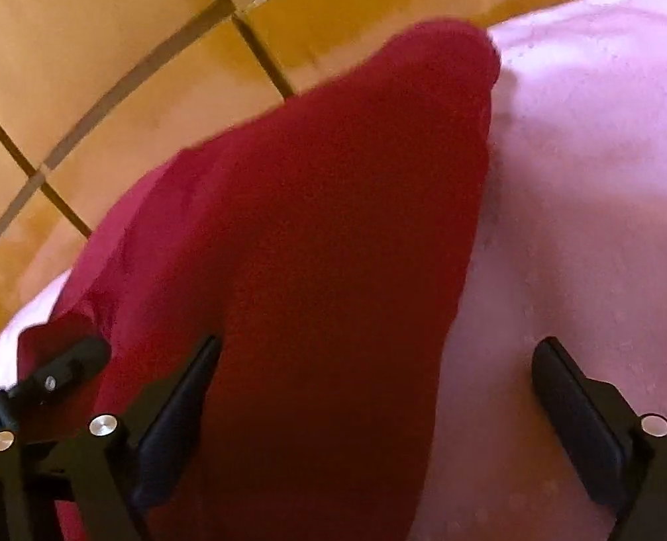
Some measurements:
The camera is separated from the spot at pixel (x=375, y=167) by 12.0 centimeters.
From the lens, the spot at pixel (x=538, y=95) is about 19.2 centimeters away.
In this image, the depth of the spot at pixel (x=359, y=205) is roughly 11.5 centimeters.
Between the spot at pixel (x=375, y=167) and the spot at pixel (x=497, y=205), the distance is 6.8 centimeters.
